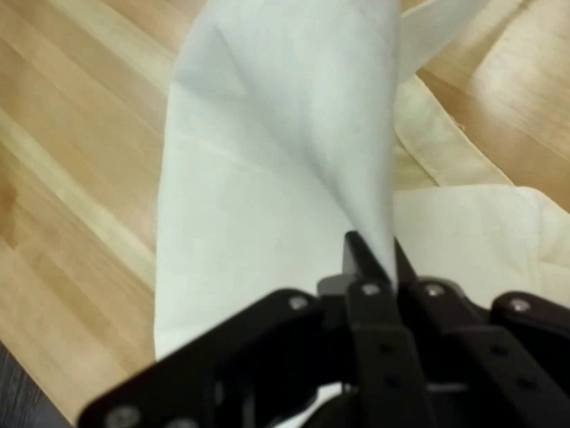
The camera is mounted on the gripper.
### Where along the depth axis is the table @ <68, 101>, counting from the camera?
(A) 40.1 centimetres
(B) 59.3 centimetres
A

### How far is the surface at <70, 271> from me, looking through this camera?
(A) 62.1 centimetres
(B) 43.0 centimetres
B

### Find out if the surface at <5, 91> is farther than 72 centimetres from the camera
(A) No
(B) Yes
A

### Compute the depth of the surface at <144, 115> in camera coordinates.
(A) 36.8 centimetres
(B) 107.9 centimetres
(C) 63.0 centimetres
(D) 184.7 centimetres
A

